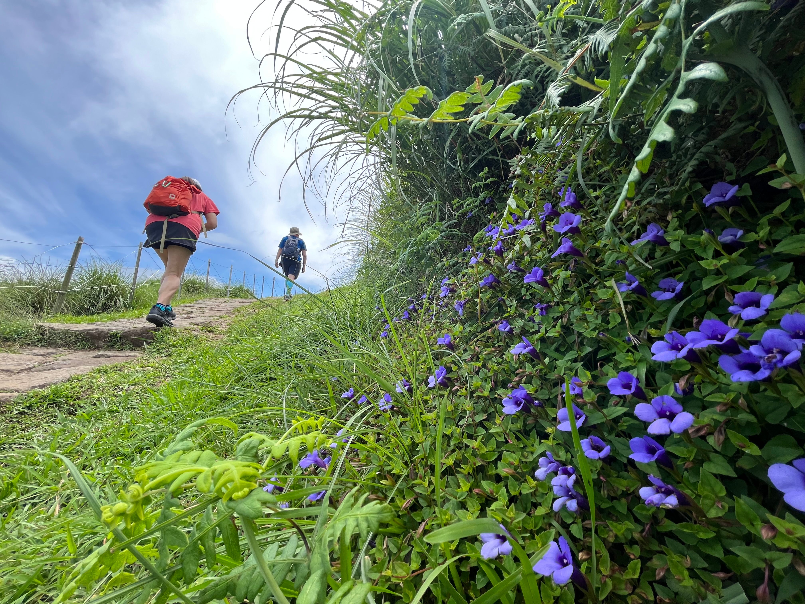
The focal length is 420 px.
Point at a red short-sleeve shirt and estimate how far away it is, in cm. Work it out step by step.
Pixel: (191, 217)
Endpoints: (146, 225), (217, 206)
Size in pixels = √((217 - 146)² + (225 - 206)²) = 73 px
Physical size ≈ 43.4 cm
Depth = focal length · physical size / size in pixels = 420 · 43.4 / 73 = 249.7 cm
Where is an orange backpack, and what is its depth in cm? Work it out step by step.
Pixel: (170, 197)
Endpoints: (143, 205), (199, 192)
Size in pixels = √((199 - 143)² + (205 - 192)²) = 57 px
Physical size ≈ 31.4 cm
Depth = focal length · physical size / size in pixels = 420 · 31.4 / 57 = 231.4 cm
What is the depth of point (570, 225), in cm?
79.5
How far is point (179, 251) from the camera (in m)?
2.247
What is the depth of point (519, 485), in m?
0.739
